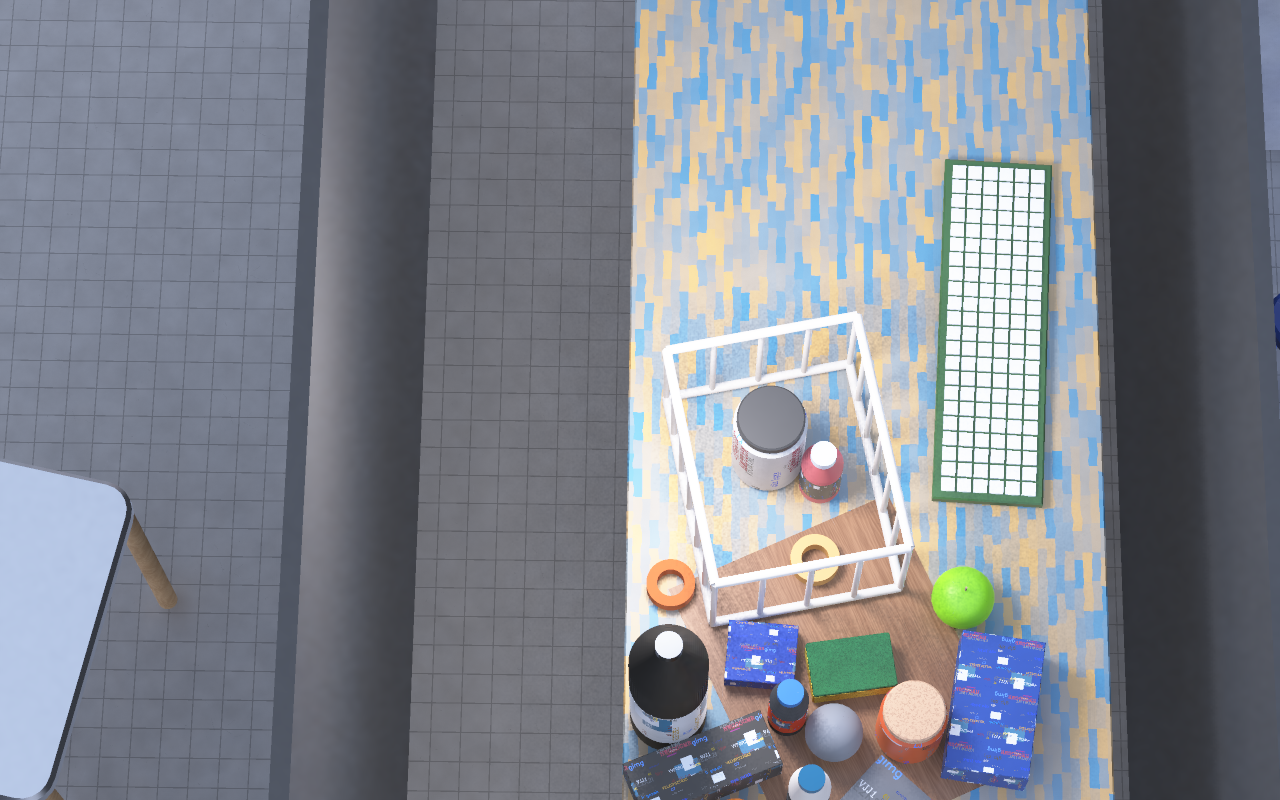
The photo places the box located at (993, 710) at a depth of 370 centimetres.
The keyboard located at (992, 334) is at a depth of 390 centimetres.
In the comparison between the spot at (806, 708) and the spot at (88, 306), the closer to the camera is the spot at (806, 708).
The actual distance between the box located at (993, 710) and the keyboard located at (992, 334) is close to 47 centimetres.
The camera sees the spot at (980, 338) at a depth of 390 centimetres.
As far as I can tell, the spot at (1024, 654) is 373 centimetres from the camera.
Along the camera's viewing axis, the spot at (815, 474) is 377 centimetres out.
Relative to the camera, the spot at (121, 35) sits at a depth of 501 centimetres.
